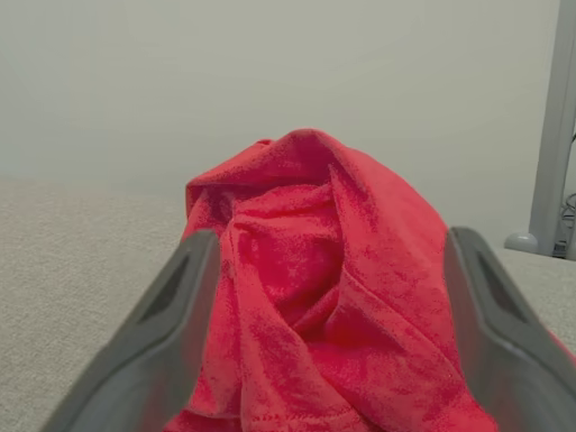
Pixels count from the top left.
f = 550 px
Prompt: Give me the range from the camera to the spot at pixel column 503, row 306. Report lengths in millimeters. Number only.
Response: 87

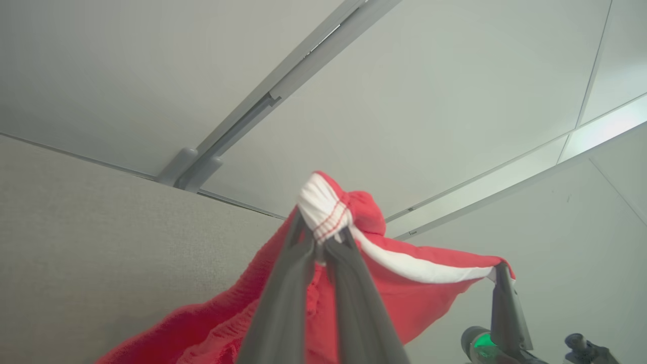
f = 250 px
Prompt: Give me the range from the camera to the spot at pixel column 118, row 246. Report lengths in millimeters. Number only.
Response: 291

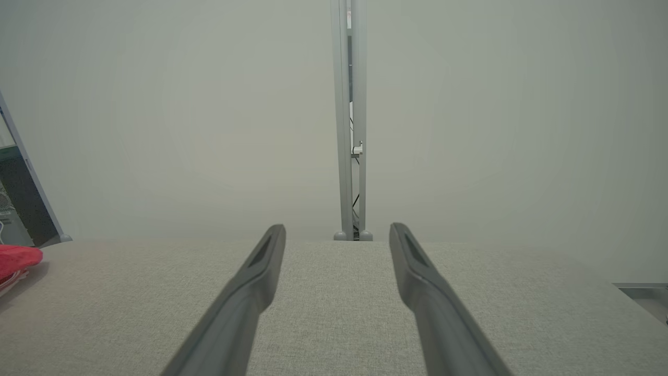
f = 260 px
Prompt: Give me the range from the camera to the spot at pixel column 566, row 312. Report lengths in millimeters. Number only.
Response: 279

